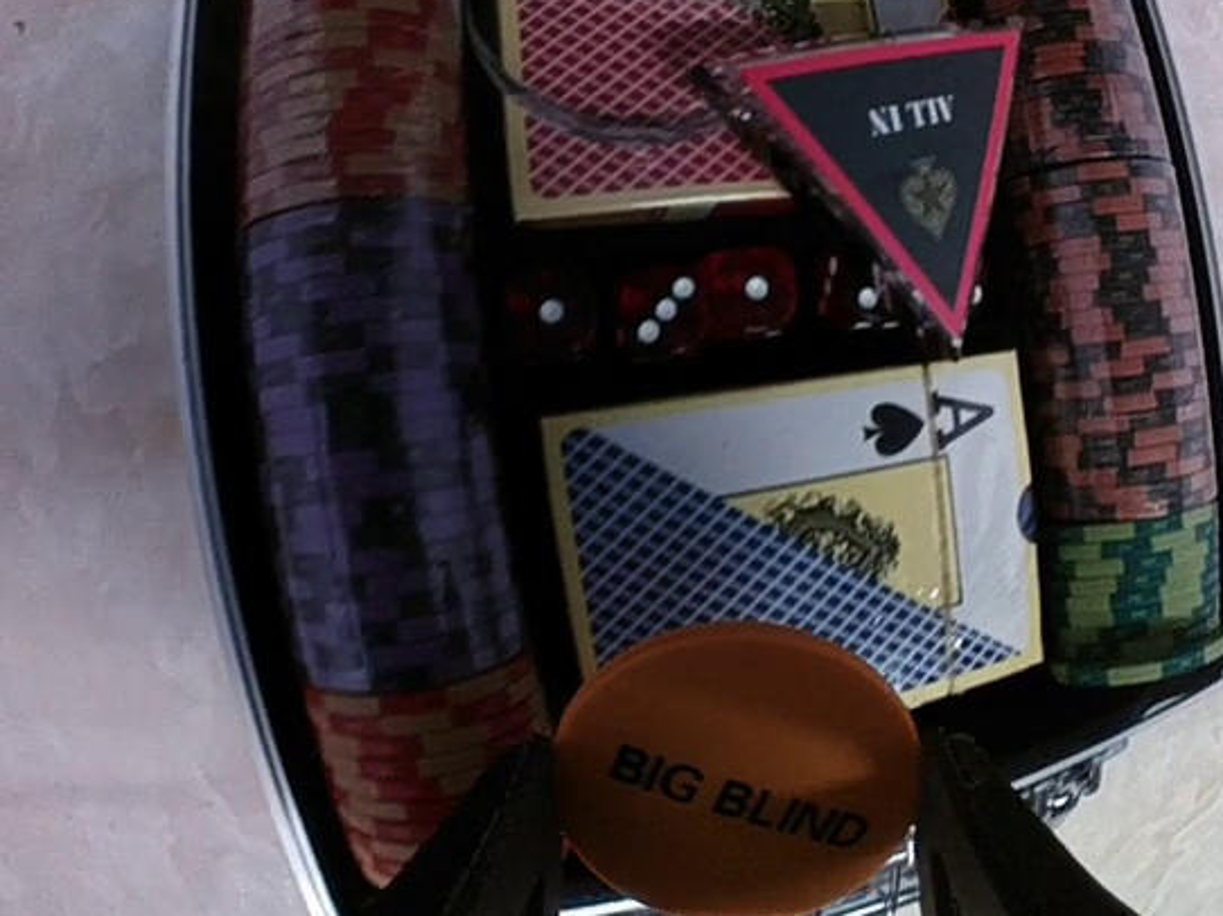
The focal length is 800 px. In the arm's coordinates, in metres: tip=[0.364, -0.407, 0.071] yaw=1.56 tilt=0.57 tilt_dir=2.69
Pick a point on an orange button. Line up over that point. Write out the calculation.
Orange button: pixel (738, 756)
Going straight down, the gripper lands at: (733, 778)
Error right in the picture ≈ -0.001 m
Error up in the picture ≈ 0.006 m
Picture right, in the arm's axes = (cos(yaw), sin(yaw)) = (cos(1.56), sin(1.56)) = (0.011, 1.000)
Picture up, in the arm's axes = (-sin(yaw), cos(yaw)) = (-1.000, 0.011)
Move = error right × picture right + error up × picture up = -0.001 × (0.011, 1.000) + 0.006 × (-1.000, 0.011) = (-0.006, -0.001) m
Goal = tip + move = (0.364, -0.407) + (-0.006, -0.001) = (0.358, -0.408) m
Distance to move = √((-0.006)² + (-0.001)²) = 0.006 m
Lined up before the move (within 0.02 m)? 0.006 < 0.02, so yes
